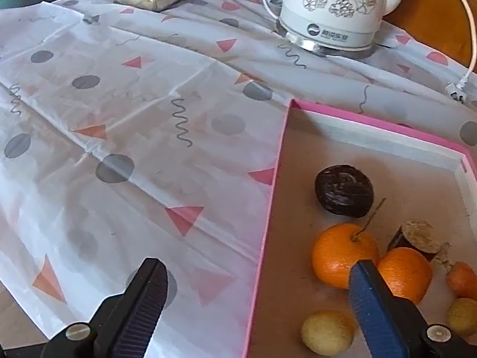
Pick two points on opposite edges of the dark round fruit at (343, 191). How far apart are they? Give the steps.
Physical size ≈ 4.3 cm
Opposite edges: (314, 191), (373, 191)
Size in pixels = 373 − 314 = 59 px
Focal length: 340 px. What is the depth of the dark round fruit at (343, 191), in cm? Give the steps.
Distance = focal length × physical size ÷ size in pixels = 340 × 4.3 ÷ 59 = 24.8 cm
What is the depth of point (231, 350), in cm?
17.0
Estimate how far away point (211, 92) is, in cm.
33.8
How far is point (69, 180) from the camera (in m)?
0.229
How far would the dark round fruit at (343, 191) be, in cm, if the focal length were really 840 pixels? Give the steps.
Distance = focal length × physical size ÷ size in pixels = 840 × 4.3 ÷ 59 = 61.2 cm
